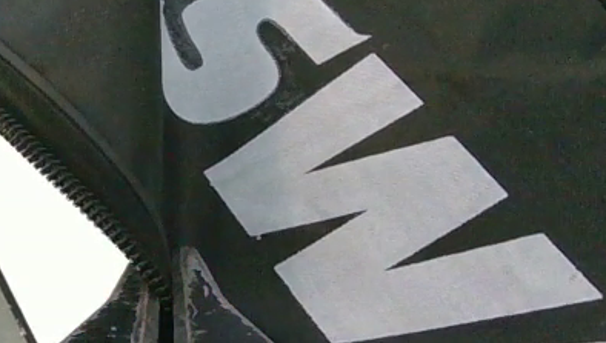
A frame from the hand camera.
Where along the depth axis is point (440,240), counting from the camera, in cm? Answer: 24.8 cm
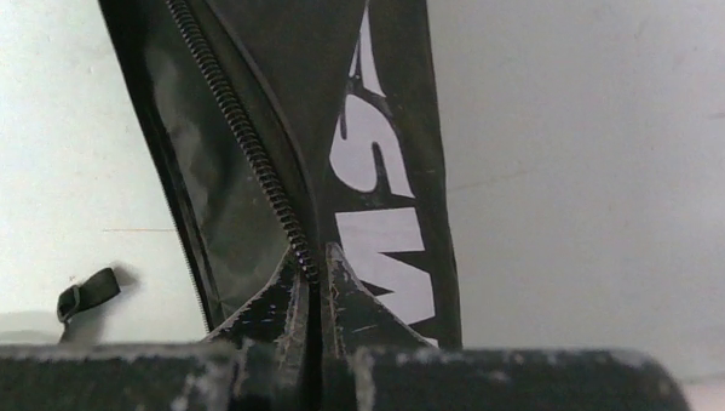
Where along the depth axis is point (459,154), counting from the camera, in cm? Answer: 31.5 cm
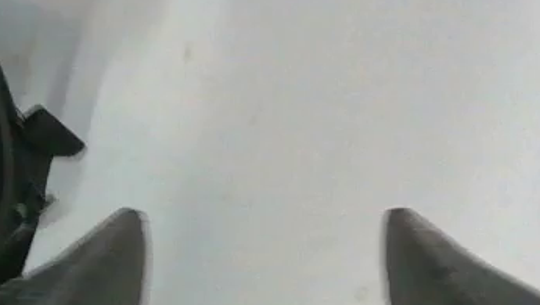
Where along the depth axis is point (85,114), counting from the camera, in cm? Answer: 25.9 cm
